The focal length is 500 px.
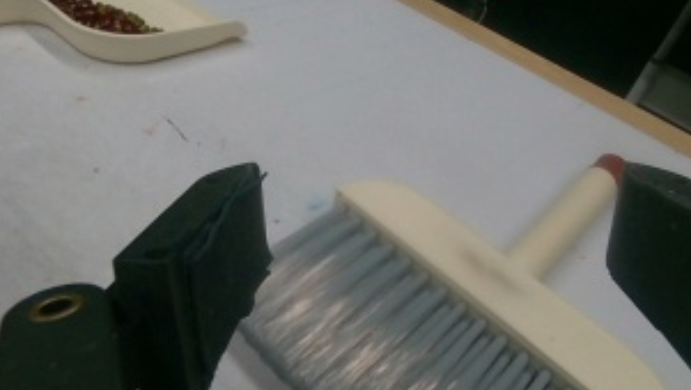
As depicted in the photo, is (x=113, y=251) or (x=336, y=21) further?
(x=336, y=21)

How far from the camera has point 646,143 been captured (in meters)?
0.36

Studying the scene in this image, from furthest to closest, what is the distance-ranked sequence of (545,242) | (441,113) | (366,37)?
(366,37)
(441,113)
(545,242)

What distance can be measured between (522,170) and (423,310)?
0.15 metres

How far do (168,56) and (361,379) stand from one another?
0.784 ft

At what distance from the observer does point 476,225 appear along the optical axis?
10.10 inches

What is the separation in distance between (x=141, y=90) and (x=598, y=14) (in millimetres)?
1647

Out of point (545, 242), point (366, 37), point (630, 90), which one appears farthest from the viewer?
point (630, 90)

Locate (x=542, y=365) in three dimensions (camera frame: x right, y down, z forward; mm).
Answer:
(72, 63, 178)

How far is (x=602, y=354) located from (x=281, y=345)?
118 millimetres

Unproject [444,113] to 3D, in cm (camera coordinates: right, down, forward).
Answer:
(6.8, -5.6, 33.8)

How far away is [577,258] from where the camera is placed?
0.823ft

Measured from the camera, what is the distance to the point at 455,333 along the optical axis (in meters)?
0.18

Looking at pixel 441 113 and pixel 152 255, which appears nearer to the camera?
pixel 152 255

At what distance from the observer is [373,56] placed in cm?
37.9

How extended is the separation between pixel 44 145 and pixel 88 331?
0.21 metres

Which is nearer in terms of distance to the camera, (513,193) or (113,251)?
(113,251)

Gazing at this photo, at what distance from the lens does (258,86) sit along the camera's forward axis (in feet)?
1.04

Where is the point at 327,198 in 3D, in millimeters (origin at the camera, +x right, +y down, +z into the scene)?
(-8, 2, 252)

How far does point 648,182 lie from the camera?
0.268 ft

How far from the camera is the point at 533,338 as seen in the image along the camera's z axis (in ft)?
0.59

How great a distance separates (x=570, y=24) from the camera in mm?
1641

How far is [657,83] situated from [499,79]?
4.368 ft
